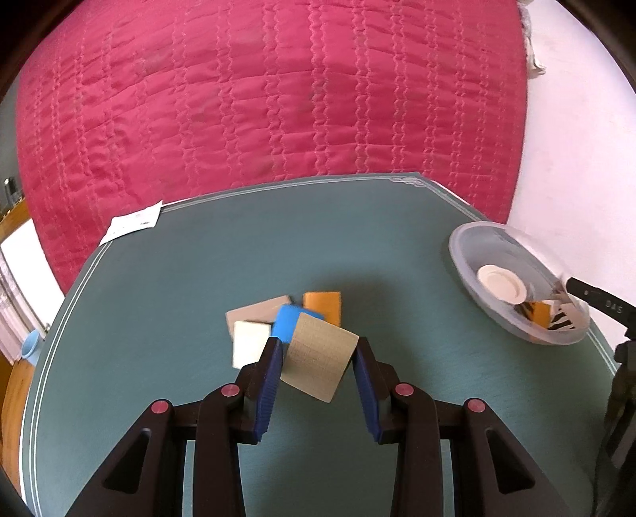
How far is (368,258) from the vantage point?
292 mm

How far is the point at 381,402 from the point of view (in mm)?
73

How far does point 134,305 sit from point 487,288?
0.399 metres

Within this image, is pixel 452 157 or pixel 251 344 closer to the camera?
pixel 251 344

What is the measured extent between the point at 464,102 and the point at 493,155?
0.223 metres

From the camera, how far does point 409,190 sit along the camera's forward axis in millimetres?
471

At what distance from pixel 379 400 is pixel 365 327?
142 mm

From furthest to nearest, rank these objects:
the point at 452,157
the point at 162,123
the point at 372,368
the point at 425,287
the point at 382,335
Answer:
the point at 452,157 → the point at 162,123 → the point at 425,287 → the point at 382,335 → the point at 372,368

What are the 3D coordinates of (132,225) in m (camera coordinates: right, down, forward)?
(-0.381, -0.109, 0.384)

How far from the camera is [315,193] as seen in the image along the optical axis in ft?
1.479

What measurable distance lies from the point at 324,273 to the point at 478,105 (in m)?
0.708

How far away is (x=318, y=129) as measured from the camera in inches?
18.65

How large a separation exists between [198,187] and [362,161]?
1.283 feet

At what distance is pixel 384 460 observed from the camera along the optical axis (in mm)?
126

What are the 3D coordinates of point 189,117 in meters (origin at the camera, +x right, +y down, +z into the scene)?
(-0.278, -0.344, 0.384)

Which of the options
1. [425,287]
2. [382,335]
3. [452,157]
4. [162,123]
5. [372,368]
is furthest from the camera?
[452,157]

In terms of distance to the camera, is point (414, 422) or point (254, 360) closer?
point (414, 422)

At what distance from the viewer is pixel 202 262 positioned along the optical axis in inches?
11.51

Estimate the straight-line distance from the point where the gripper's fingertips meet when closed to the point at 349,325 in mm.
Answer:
90

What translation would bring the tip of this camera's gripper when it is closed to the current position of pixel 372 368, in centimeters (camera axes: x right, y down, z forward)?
(2.1, 0.1, -3.9)

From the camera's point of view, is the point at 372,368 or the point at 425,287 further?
the point at 425,287

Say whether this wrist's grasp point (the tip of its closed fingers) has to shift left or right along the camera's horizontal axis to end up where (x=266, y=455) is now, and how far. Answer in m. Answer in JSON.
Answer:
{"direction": "left", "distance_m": 0.035}

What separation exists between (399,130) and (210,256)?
523 mm

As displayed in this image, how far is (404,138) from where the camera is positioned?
0.517m

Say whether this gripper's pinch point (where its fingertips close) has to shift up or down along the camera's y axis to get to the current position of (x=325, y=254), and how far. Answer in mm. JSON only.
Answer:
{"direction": "up", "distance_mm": 65}

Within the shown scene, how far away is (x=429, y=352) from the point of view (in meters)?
0.189

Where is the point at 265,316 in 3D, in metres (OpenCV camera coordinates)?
(-0.047, 0.032, 0.206)
